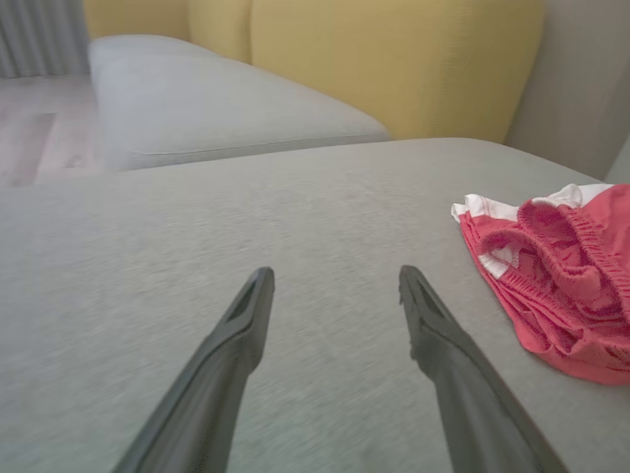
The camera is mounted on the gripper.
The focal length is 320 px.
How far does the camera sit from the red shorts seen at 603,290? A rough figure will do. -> 17 cm
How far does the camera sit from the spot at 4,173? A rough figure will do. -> 117 cm
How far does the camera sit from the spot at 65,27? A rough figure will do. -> 270 cm
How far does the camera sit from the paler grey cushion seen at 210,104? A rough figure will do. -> 65 cm
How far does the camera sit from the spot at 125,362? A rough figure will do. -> 15 cm
